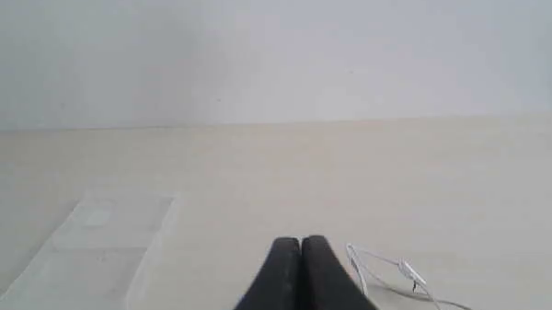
(1) Quick check: fingertips to the case at column 93, row 255, along the approach axis, how far?
Solution: 282 mm
(2) Work out how far left or right the case at column 93, row 255 is from the claw.
Solution: left by 193 mm
